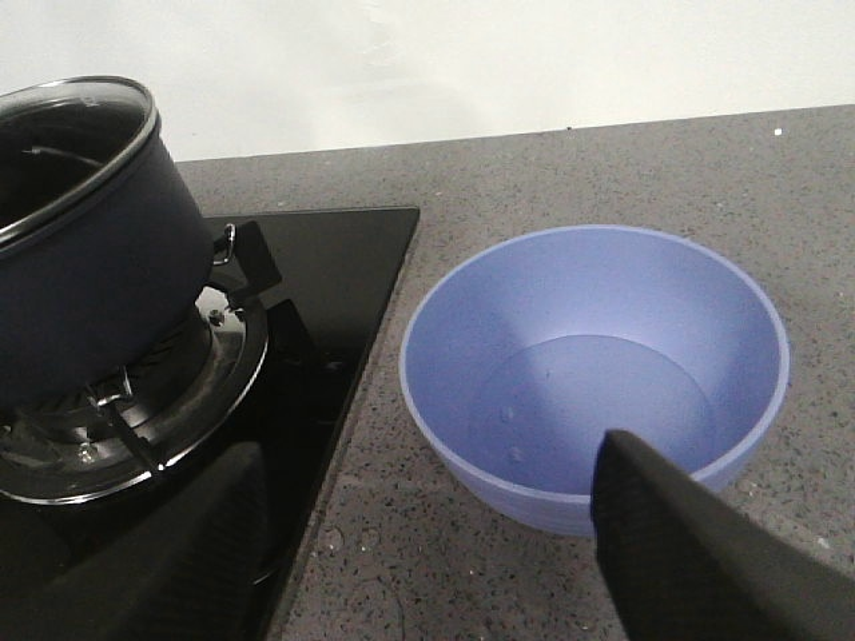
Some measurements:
**Give the straight-line distance between the light blue bowl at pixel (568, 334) and the tool tip.**
The gap between the jaw tips and the light blue bowl is about 23.4 cm.

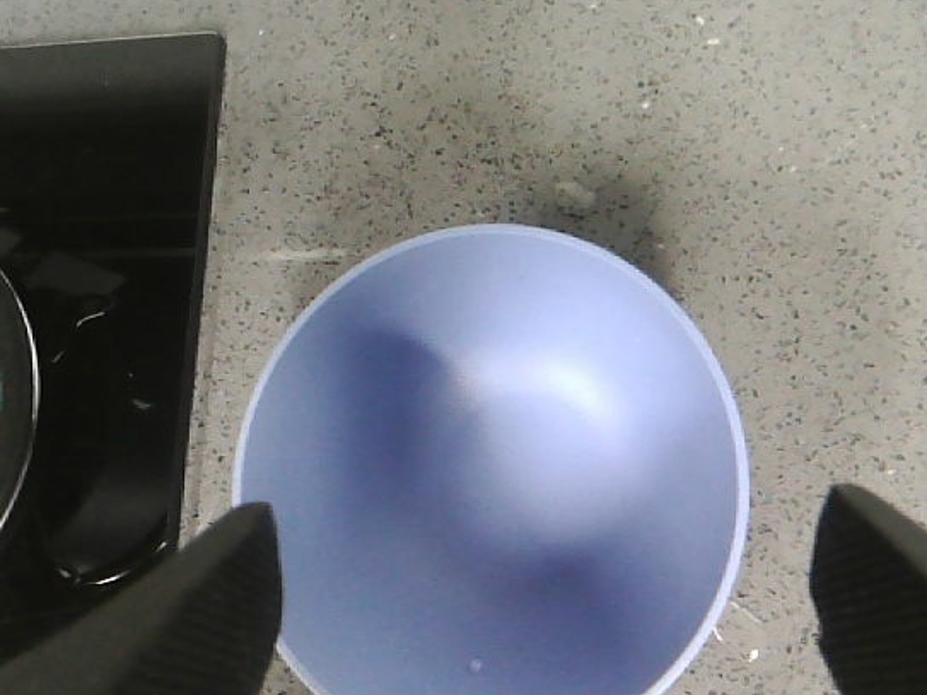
**Give the straight-line distance between the light blue bowl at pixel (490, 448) and the tool tip.**
The gap between the jaw tips and the light blue bowl is about 19.0 cm.

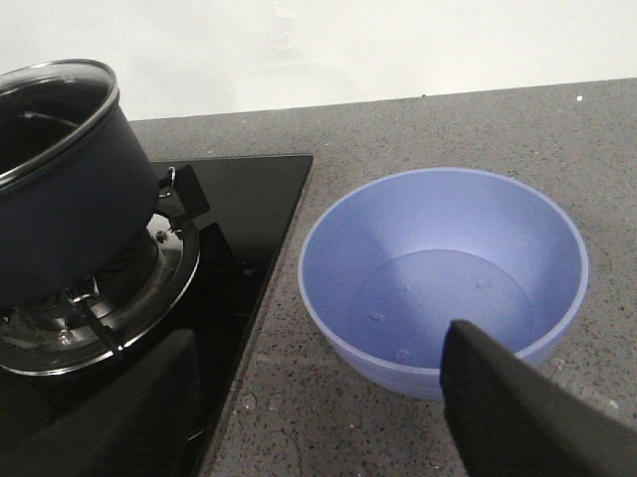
**Give the straight-line distance between the light blue bowl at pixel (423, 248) and the tool tip.**
The gap between the jaw tips and the light blue bowl is about 23.3 cm.

